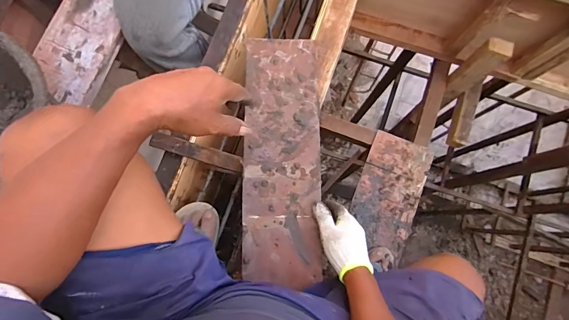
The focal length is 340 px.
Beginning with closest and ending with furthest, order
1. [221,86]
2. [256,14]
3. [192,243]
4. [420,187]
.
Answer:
[221,86] < [192,243] < [256,14] < [420,187]

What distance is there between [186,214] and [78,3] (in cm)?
50.8

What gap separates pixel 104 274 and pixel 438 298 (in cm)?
49.2

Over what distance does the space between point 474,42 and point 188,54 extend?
0.845 meters

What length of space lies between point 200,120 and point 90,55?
483mm

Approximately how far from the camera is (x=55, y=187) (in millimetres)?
306

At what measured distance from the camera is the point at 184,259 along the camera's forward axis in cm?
42.5

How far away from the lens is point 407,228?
3.494 ft

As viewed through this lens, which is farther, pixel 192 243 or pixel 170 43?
pixel 170 43

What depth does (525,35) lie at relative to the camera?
0.964 meters

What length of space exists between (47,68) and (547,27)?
1226 millimetres

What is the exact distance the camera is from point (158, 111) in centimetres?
33.5

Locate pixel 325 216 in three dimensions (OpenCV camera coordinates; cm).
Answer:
(7.1, 10.0, 60.3)

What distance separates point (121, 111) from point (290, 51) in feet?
1.464

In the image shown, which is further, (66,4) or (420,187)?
(420,187)

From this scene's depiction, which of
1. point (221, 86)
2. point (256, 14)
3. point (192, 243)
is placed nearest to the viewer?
point (221, 86)

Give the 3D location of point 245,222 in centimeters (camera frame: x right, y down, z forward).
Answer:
(-7.3, 11.5, 63.4)

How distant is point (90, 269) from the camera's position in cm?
35.6

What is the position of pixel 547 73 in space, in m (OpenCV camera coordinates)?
(0.858, -0.282, 1.122)

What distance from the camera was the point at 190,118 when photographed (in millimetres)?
362

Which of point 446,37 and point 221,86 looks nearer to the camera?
point 221,86

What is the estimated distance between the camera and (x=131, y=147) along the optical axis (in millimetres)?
335

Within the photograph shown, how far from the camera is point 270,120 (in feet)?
2.216
